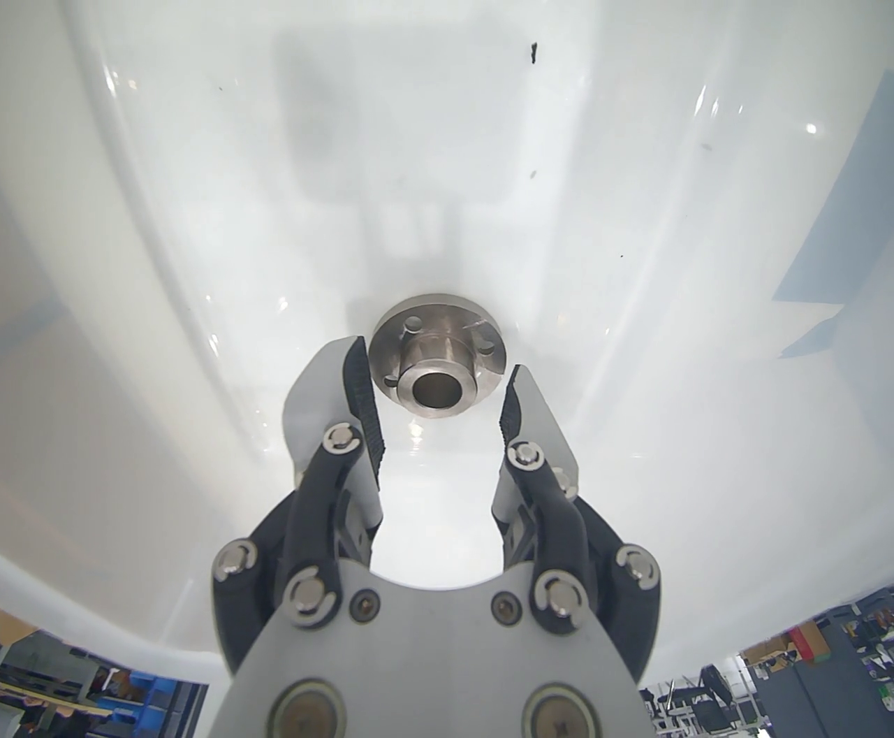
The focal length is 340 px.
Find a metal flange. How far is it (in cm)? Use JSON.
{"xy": [437, 351], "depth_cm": 11.9}
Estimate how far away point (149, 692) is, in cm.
308.6
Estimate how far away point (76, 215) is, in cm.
10.4
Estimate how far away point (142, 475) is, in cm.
15.8
